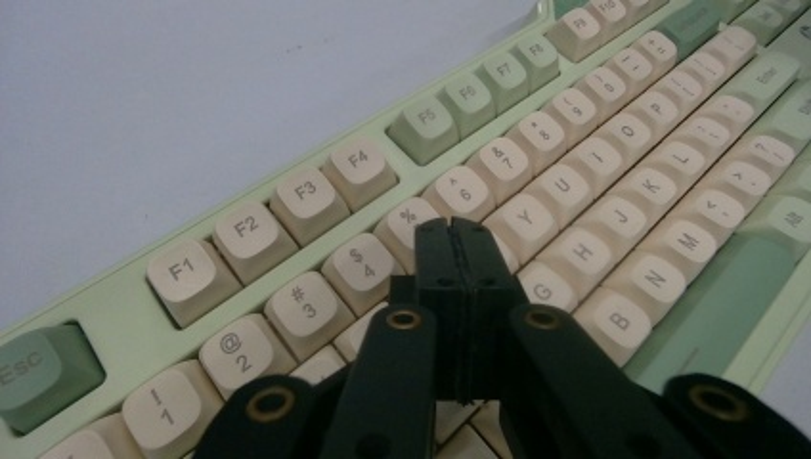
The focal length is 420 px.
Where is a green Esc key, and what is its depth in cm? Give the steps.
Pixel: (52, 371)
Edges: (17, 338), (63, 406)
Apparent size = sqrt((63 - 17)^2 + (406 - 338)^2) = 82 px
Actual size: about 1.9 cm
Distance = focal length * actual size / apparent size = 420 * 1.9 / 82 = 9.7 cm
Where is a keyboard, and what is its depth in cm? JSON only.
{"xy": [609, 138], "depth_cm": 14.5}
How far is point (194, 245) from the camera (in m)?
0.108
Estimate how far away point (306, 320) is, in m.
0.104
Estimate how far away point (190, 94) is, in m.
0.194
